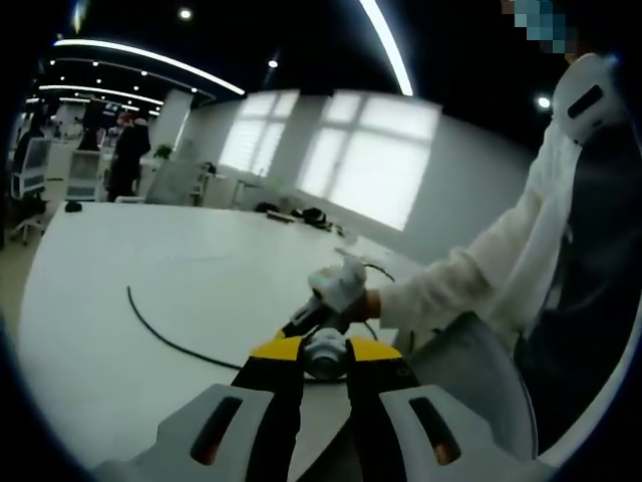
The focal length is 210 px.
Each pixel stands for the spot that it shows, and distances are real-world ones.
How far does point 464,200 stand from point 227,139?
4.340m

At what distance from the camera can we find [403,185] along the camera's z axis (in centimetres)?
232.4

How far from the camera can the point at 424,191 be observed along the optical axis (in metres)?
2.212

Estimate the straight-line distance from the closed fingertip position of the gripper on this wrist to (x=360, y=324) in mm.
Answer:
493

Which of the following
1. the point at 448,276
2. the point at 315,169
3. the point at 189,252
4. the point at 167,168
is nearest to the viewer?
the point at 448,276

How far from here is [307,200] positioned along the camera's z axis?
2.909 meters

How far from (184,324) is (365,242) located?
5.513ft

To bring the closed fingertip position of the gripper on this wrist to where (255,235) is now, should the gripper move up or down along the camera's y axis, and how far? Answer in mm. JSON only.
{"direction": "up", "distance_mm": 87}

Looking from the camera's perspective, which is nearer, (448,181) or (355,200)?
(448,181)

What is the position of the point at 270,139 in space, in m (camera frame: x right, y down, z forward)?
(-0.907, -1.714, 3.195)

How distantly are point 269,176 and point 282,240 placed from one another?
247.4 cm

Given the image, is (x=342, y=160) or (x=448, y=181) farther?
(x=342, y=160)

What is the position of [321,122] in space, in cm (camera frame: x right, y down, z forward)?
(-4.2, -174.4, 276.4)

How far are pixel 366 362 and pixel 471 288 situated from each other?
0.316m

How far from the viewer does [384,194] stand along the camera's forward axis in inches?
95.95

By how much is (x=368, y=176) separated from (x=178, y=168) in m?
2.092

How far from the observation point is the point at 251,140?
3405 mm

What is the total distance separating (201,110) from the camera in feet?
14.219

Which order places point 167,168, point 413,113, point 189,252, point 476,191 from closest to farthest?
point 189,252
point 167,168
point 476,191
point 413,113

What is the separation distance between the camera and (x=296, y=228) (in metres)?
1.459

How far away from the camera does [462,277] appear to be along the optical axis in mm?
297

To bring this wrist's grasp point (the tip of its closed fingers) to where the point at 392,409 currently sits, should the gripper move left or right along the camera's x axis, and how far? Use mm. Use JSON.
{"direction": "right", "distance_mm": 18}

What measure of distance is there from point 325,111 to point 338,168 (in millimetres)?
962

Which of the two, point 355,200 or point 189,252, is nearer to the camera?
point 189,252

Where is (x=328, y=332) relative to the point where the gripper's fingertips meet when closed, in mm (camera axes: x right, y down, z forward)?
(-1, -11, -13)

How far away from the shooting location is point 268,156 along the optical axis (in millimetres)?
3219

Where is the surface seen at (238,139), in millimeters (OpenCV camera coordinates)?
(-1682, -1994, 3563)
